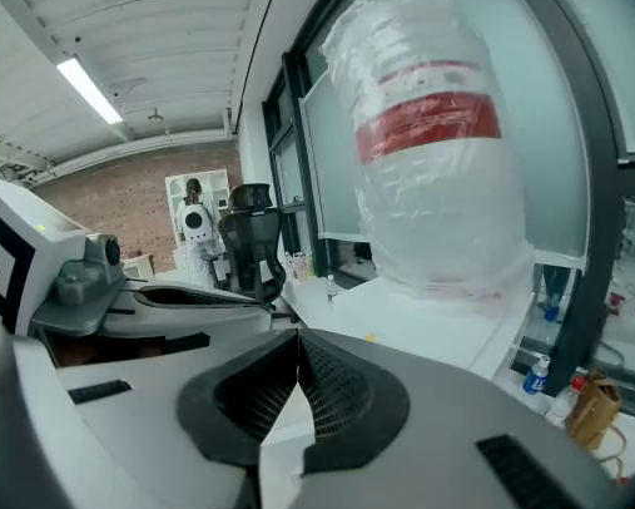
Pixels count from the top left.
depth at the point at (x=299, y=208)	1.88 m
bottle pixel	(x=438, y=139)
